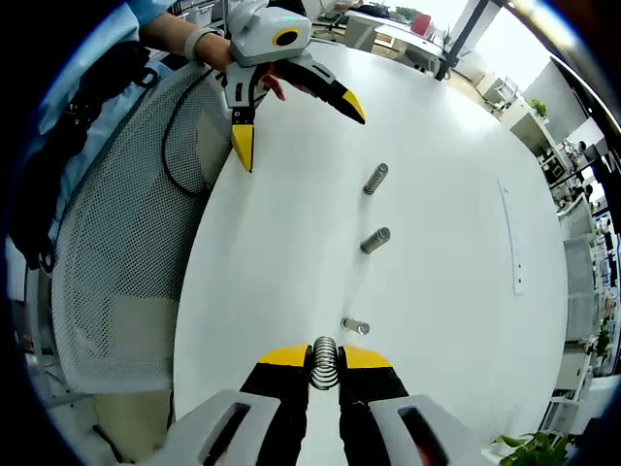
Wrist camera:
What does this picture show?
A yellow-tipped gripper holds a coil spring over a white table, with a person holding a similar gripper nearby.
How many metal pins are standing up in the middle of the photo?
There are three metal pins.
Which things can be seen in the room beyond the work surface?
A grey mesh chair, green plants, desks and shelves can be seen.
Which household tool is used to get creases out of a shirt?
A clothes iron
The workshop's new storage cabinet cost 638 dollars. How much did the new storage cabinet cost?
638 dollars
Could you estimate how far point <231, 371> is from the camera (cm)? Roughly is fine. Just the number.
19
